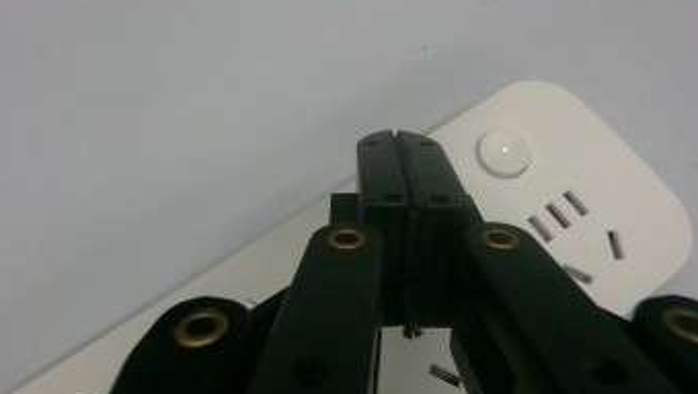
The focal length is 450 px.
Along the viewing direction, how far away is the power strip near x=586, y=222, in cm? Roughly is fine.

The depth is 12 centimetres.

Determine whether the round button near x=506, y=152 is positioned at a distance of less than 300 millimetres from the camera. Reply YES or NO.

YES

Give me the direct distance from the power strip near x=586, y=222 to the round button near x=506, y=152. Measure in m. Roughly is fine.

0.03 metres or so.

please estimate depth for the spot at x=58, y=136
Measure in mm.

I'd estimate 175 millimetres.

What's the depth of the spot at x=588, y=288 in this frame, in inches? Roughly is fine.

4 inches, roughly.

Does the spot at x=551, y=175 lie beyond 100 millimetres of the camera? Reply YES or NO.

YES

